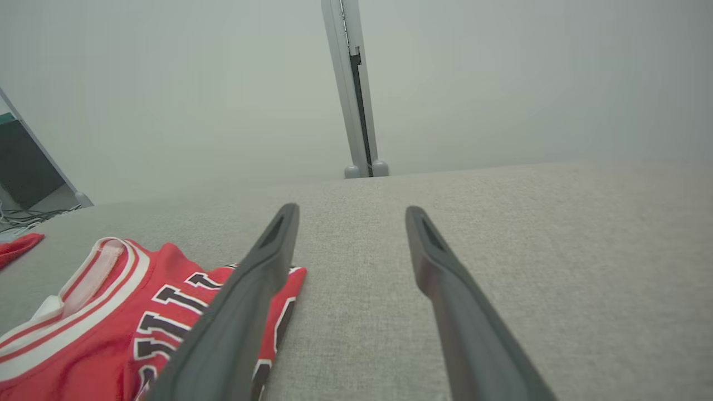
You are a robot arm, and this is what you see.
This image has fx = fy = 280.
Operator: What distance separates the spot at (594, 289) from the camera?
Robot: 182 mm
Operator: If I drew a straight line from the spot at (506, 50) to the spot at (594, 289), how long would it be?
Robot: 490 mm
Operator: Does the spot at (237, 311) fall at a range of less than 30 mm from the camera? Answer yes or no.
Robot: no
